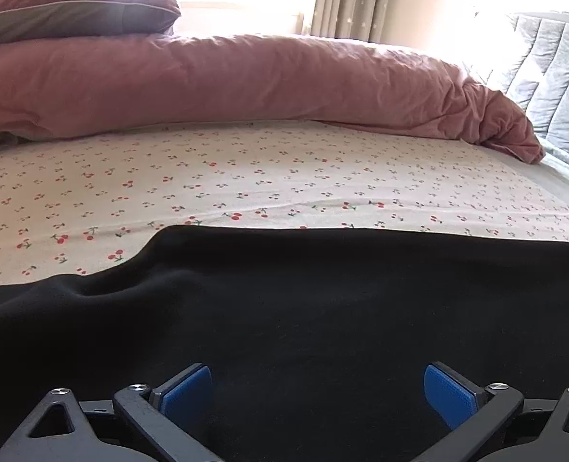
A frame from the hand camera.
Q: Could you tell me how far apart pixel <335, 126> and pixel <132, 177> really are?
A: 44.8 cm
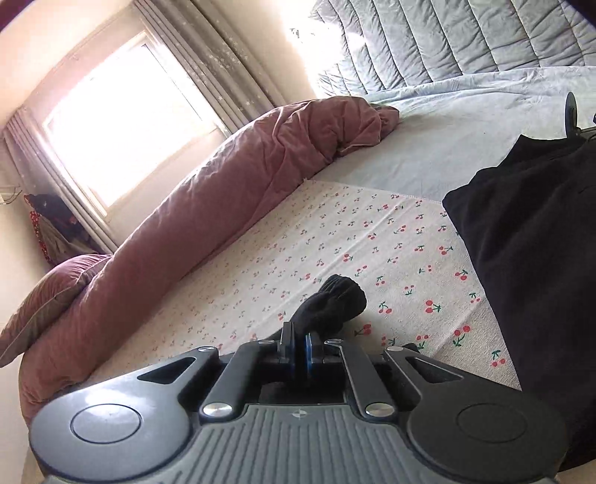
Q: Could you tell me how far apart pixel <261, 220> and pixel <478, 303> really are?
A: 56.1 cm
